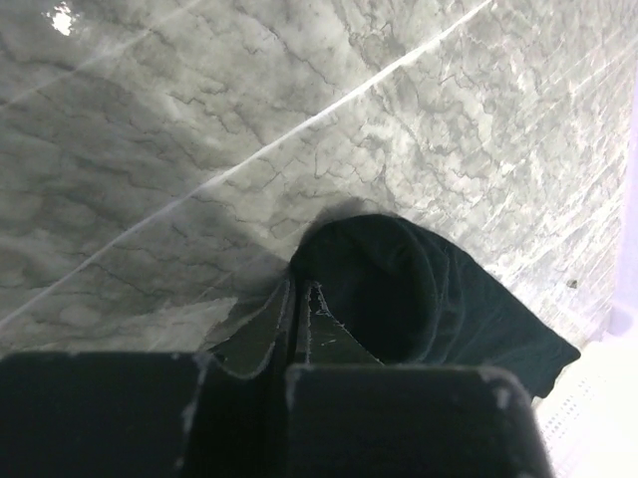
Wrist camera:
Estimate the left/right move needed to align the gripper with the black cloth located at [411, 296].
4.6 cm right.
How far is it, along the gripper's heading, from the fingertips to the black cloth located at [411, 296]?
0.7 cm.
